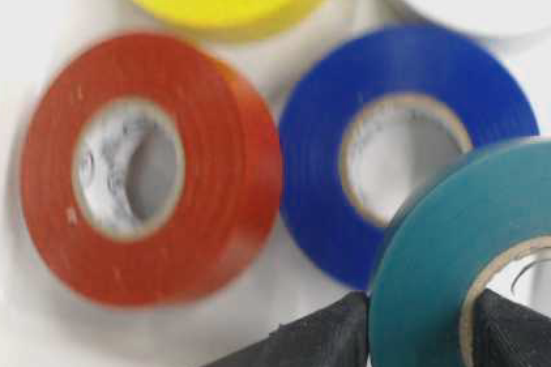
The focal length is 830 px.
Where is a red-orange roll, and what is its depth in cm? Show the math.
Location: (136, 84)
Endpoints: (151, 34), (151, 303)
Apparent span = 303 - 34 = 269 px
Physical span ≈ 7.3 cm
Depth = focal length · physical span / apparent span = 830 · 7.3 / 269 = 22.5 cm
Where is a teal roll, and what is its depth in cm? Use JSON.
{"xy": [513, 192], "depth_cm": 13.9}
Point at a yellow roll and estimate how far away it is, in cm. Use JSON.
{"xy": [231, 8], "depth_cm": 23.5}
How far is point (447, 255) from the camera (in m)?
0.14
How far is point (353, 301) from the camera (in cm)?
14.7
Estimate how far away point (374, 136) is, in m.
0.25
